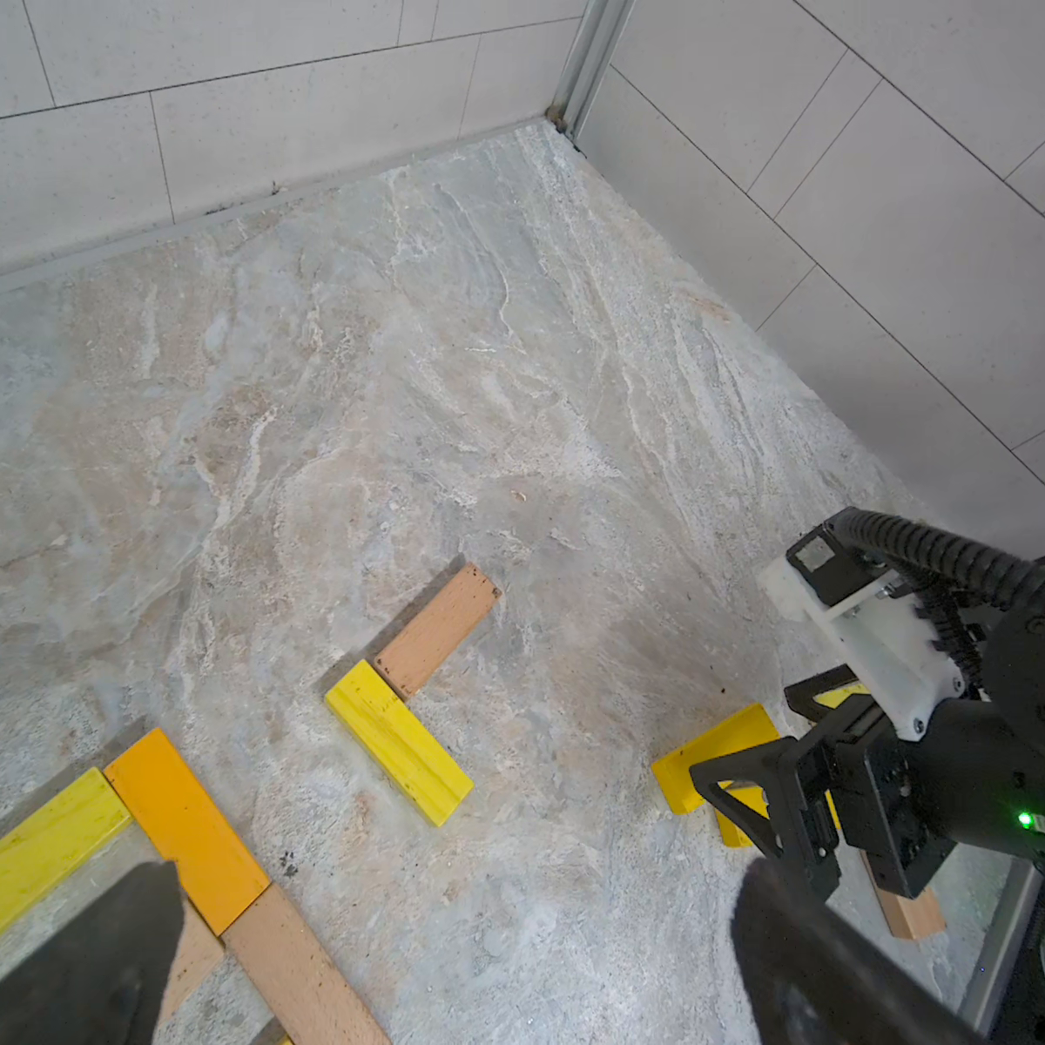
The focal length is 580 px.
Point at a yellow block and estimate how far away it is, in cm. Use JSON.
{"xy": [361, 698], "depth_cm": 31.8}
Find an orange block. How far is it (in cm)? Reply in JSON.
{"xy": [222, 879], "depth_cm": 26.5}
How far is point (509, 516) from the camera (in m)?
0.403
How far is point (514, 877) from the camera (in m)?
0.312
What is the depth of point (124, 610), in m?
0.312
